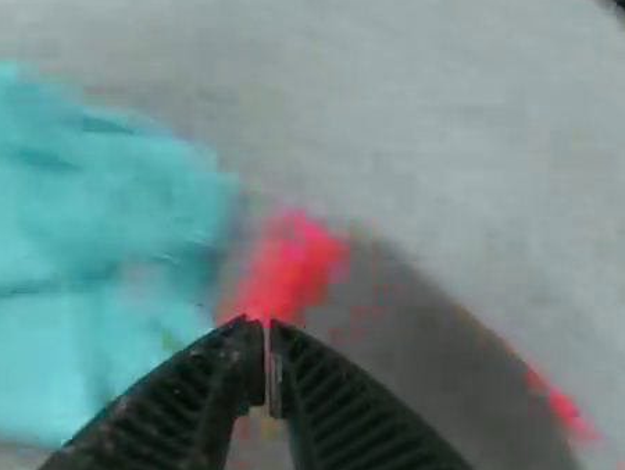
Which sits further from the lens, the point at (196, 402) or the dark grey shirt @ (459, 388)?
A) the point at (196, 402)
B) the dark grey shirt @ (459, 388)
B
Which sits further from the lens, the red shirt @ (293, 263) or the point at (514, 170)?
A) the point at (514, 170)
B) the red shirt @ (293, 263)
A
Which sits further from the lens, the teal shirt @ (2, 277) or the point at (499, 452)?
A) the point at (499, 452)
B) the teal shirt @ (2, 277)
A
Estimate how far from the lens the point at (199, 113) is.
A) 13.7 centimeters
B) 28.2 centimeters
B
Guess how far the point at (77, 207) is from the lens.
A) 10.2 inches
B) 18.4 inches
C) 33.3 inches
A
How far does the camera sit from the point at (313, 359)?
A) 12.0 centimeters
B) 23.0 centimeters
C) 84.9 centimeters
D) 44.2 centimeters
A
